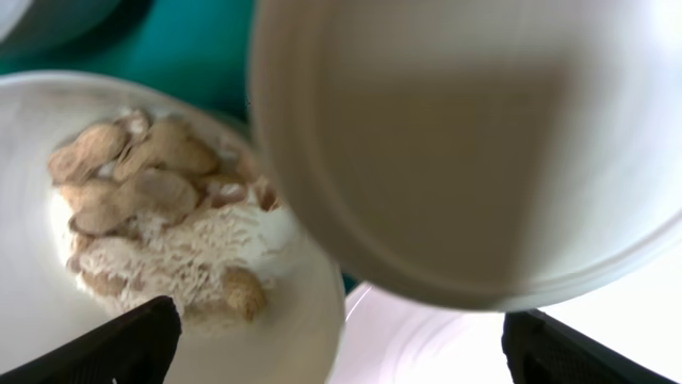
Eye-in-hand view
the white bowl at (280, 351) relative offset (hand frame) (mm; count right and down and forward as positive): (-23, 44, 24)
